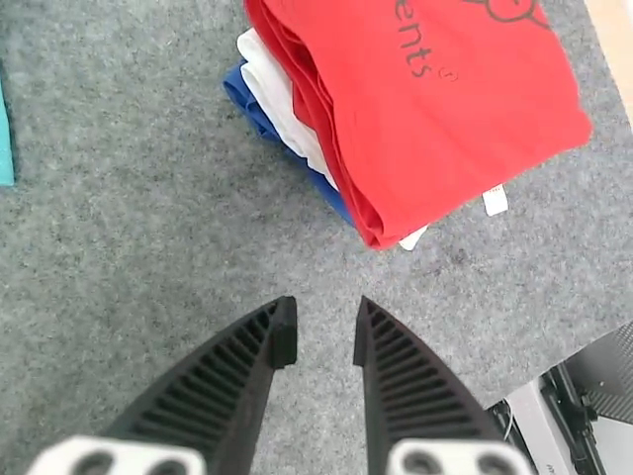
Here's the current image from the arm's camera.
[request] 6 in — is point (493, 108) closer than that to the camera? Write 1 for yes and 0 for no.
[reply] 0
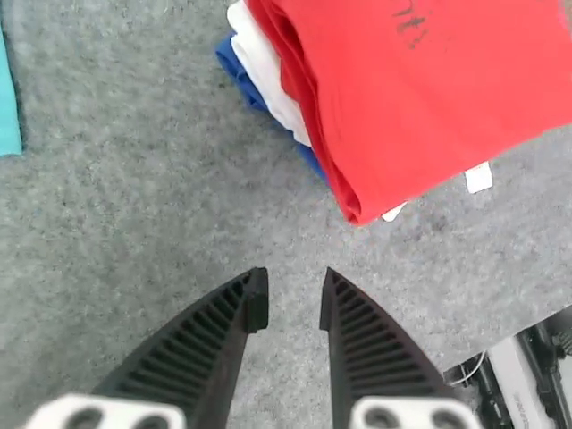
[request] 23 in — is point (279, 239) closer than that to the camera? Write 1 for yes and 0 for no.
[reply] 1
